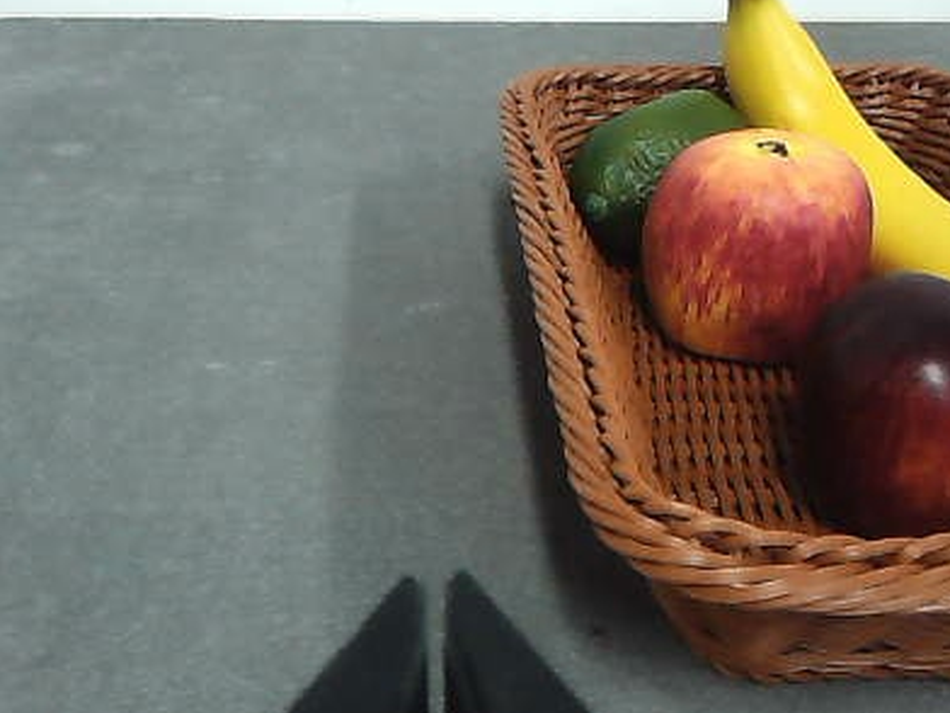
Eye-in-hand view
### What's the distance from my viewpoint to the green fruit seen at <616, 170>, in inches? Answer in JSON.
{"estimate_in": 15.4}

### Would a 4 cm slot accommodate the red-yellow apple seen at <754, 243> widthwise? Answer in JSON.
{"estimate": false}

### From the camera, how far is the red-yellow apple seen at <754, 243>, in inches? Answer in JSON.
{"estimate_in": 12.8}

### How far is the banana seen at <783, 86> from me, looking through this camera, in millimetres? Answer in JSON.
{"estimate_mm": 399}

